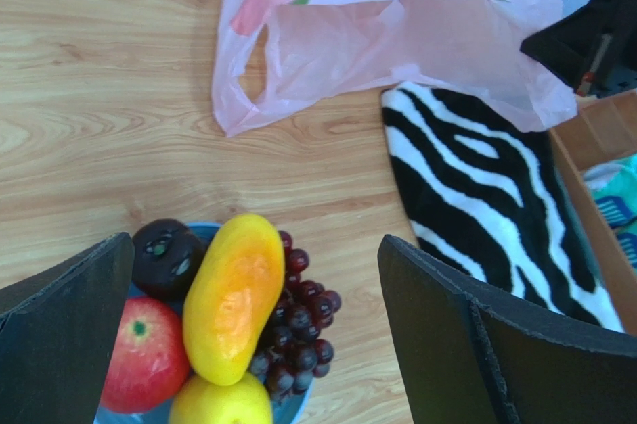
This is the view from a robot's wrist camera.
Q1. From where this photo was taken, how far away is the apple at (150, 366)? Roughly is fine.
A1. The apple at (150, 366) sits about 29 cm away.

Q2. How far do I need to slide sideways to line up with the dark round fruit at (297, 257)? Roughly is fine.
A2. 3 cm right, more or less.

Q3. Left/right offset of the pink plastic bag at (384, 14) with respect to the end effector? Roughly is fine.
A3. My estimate is 14 cm right.

Q4. How far in front of the tool tip does the pink plastic bag at (384, 14) sit along the tool axis, ignoring sideways offset? Roughly is fine.
A4. Roughly 37 cm ahead of the tips.

Q5. Can you confirm the blue plate at (286, 413) lies to the right of the end effector?
A5. Yes.

Q6. Lateral shift needed to align the end effector with the apple at (150, 366)? Roughly is fine.
A6. 7 cm left or so.

Q7. tcp to the dark round fruit at (297, 257) along the approach axis, how far
Roughly is fine.
A7. 11 cm along the approach axis.

